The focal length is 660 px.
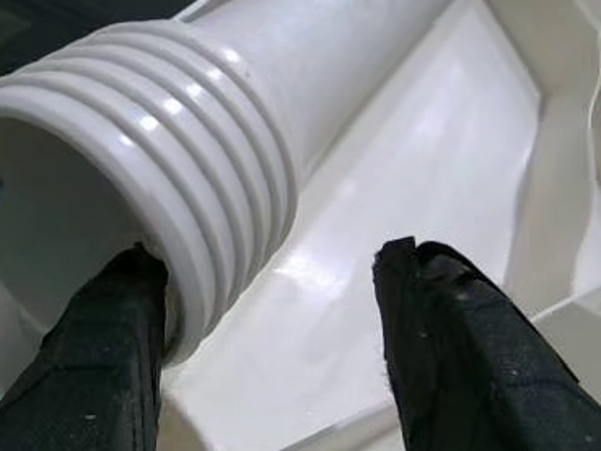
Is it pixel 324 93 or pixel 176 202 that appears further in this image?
pixel 324 93

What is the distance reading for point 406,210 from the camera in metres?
0.21

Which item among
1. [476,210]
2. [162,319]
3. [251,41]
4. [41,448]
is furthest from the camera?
[476,210]

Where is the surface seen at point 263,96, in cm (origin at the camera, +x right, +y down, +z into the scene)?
(-0.6, -1.9, 9.7)

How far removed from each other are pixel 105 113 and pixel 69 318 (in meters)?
0.03

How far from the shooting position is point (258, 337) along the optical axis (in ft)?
0.52

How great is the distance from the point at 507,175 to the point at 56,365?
19.7 cm

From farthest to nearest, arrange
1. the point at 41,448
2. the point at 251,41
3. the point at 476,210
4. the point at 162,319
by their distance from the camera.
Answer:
the point at 476,210, the point at 251,41, the point at 162,319, the point at 41,448

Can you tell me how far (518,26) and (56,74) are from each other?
25.1 centimetres

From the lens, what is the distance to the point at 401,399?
91 millimetres

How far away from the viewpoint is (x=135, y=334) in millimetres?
74

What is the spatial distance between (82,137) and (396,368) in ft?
0.17

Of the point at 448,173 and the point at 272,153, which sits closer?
the point at 272,153

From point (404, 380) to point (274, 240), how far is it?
0.03m

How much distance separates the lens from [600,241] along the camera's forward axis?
0.23 m

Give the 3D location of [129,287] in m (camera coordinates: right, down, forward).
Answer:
(-0.021, 0.008, 0.080)

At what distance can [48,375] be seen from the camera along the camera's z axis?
0.221 feet

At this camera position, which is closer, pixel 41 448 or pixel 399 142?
pixel 41 448

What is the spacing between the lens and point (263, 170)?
10.0 cm

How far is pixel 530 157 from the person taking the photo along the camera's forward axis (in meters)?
0.25

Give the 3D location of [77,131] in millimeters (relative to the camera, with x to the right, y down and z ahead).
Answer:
(-27, -12, 78)

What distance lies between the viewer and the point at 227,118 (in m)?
0.09

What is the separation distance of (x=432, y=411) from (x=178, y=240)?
0.122 ft
